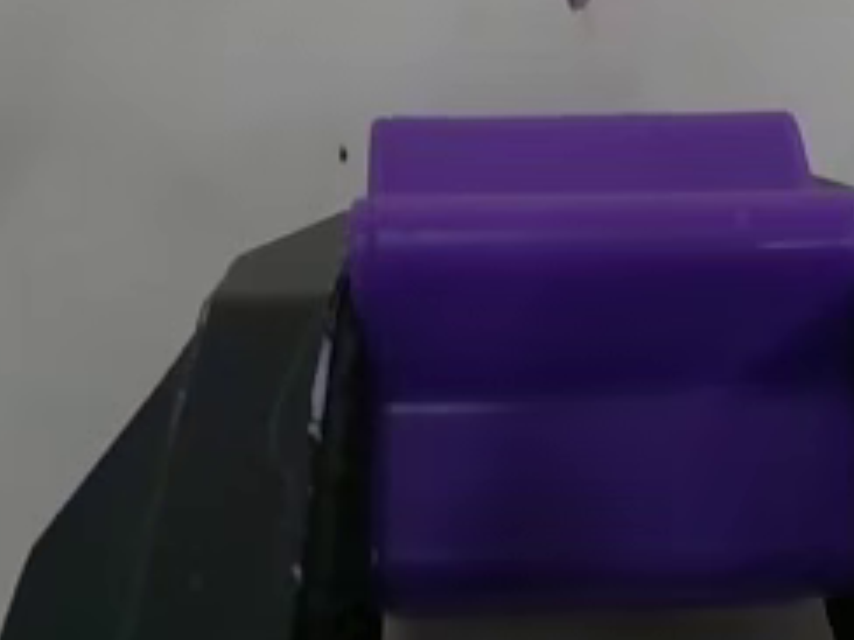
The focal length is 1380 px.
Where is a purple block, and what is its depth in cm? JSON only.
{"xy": [607, 306], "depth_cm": 7.7}
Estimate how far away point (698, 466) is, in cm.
7.8
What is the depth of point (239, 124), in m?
0.112
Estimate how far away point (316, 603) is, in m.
0.063
